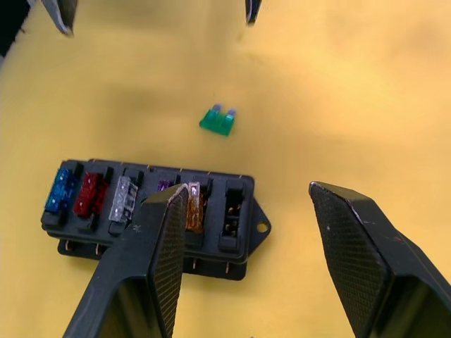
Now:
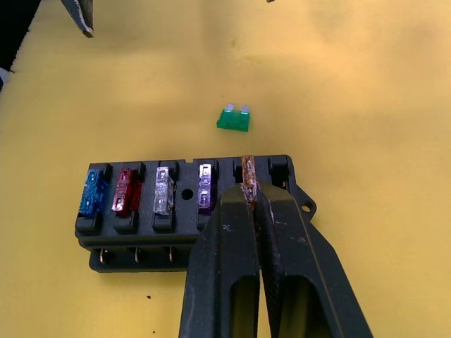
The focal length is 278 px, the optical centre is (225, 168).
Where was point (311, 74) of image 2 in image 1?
[309, 86]
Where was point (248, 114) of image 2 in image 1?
[233, 119]
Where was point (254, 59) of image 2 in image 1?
[256, 59]
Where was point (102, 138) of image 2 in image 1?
[90, 118]
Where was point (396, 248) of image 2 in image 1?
hidden
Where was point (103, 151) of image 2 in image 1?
[88, 131]
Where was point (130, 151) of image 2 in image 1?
[113, 136]
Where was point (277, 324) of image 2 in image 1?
on the gripper
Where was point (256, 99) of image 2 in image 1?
[245, 104]
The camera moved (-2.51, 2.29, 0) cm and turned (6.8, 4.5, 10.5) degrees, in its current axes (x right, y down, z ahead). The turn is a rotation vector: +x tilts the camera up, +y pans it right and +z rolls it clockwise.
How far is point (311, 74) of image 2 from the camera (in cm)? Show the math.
Match in image 1: (309, 86)
Lens distortion: small
With the camera's turn undone = (309, 86) rotated by (-6.8, -4.5, -10.5) degrees = (271, 111)
Shift in x = 271 - 311 = -40 px
Pixels from centre = 271 - 225 = 46 px
Depth = (focal length * move right - pixels from centre * move ahead) / shift = (278 * (-2.51) - 46 * 0) / (-40) = (-697.78 - 0) / (-40) = -697.78 / (-40) = 17.4 cm
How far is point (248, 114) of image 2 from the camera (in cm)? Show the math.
Match in image 1: (233, 119)
Lens distortion: small
With the camera's turn undone = (233, 119) rotated by (-6.8, -4.5, -10.5) degrees = (205, 154)
Shift in x = 205 - 248 = -43 px
Pixels from centre = 205 - 225 = -20 px
Depth = (focal length * move right - pixels from centre * move ahead) / shift = (278 * (-2.51) - (-20) * 0) / (-43) = (-697.78 - 0) / (-43) = -697.78 / (-43) = 16.2 cm
